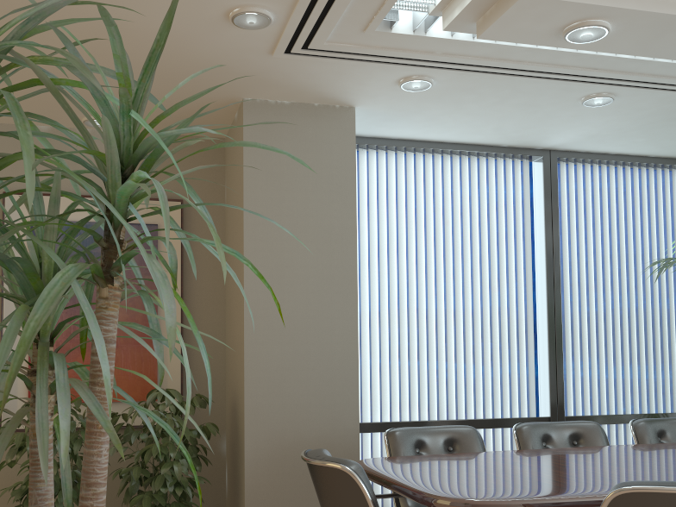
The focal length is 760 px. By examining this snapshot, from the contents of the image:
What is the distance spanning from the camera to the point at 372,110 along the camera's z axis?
554cm

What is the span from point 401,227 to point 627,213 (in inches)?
84.1

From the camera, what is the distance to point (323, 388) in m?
5.10

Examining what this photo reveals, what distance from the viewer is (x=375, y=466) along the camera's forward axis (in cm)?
355

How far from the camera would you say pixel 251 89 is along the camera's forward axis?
5076 mm

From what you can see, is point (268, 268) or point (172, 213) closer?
point (268, 268)

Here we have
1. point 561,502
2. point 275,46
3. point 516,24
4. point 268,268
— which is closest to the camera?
point 561,502

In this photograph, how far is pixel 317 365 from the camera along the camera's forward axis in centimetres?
511

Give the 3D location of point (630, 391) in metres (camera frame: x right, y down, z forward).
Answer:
(2.58, 1.21, 6.67)

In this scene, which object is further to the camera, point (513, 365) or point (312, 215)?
point (513, 365)

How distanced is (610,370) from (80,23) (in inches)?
197

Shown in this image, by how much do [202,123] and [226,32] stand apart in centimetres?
161

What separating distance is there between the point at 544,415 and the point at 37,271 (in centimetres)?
565

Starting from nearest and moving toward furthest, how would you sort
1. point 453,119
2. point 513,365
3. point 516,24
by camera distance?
point 516,24, point 453,119, point 513,365

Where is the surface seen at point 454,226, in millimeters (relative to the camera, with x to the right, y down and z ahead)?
(967, -221, 6361)

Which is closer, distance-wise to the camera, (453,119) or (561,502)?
(561,502)

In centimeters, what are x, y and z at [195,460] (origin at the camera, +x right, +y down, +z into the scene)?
(-98, 141, 510)

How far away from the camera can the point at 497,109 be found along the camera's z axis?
218 inches

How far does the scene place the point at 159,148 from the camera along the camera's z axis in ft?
3.89

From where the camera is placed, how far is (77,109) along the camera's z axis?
17.8ft

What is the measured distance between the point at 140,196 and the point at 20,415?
0.40 meters

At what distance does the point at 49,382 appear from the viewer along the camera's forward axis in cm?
127

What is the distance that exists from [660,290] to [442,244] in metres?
2.15
